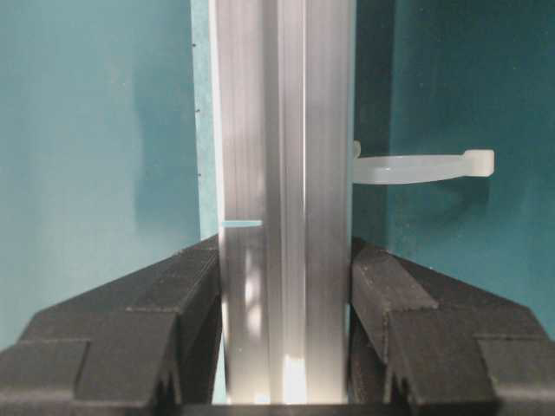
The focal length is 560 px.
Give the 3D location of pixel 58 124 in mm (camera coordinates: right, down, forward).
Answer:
(-68, -29, 178)

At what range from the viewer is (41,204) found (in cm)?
18.6

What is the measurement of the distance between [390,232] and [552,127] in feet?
0.200

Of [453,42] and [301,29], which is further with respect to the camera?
[453,42]

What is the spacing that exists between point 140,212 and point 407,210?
0.089 meters

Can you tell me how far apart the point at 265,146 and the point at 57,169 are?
0.096 m

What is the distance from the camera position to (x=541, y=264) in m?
0.193

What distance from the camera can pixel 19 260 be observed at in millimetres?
191

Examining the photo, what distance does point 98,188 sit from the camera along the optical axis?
18.5cm

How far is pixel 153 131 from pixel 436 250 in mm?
102

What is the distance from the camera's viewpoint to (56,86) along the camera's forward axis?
17.5 cm

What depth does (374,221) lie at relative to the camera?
0.621ft

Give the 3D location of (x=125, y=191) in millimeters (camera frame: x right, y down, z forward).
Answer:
(-49, -8, 185)

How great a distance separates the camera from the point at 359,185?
0.186 m

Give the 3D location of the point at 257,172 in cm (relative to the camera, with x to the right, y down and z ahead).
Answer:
(-0.3, -0.9, 11.6)

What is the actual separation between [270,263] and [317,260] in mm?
10

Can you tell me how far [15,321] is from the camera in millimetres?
197

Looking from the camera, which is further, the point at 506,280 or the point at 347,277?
the point at 506,280

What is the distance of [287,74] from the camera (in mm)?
113

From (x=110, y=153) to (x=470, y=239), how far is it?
12.3 centimetres

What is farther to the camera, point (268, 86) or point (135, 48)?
point (135, 48)
